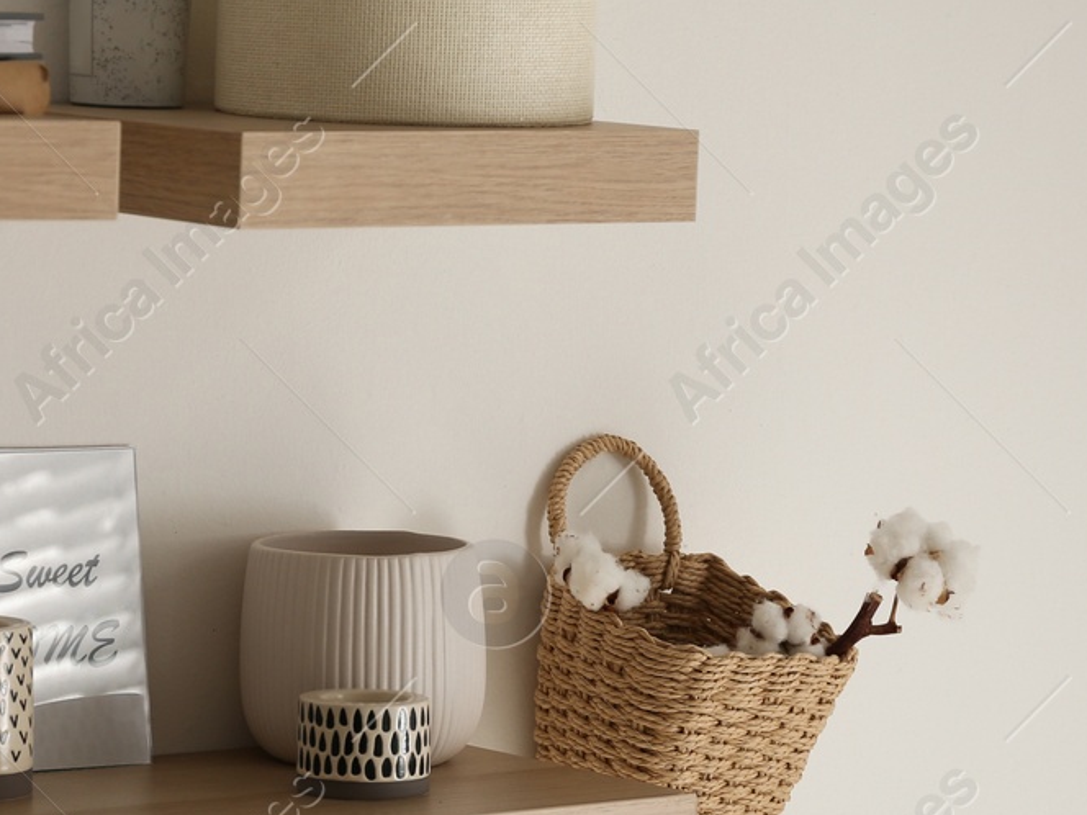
The camera sees the white ribbed vase at a depth of 1.68 m.
Between the round white box with lid at [405, 9] and point [1022, 360], the one lying at greater depth is point [1022, 360].
Given the woven basket with handle at [680, 683] and point [1019, 265], the farther one from the lens is point [1019, 265].
Measured from the camera, point [668, 53] is 1.85 m away.
